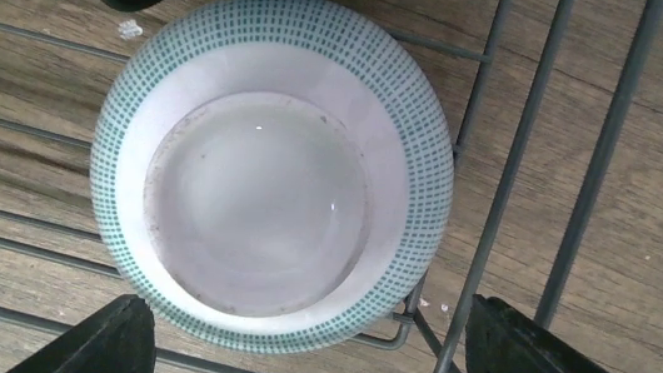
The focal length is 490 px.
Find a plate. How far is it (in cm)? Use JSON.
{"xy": [273, 149], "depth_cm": 10.1}
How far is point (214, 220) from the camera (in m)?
0.104
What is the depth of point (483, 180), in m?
0.185
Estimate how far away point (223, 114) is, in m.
0.099
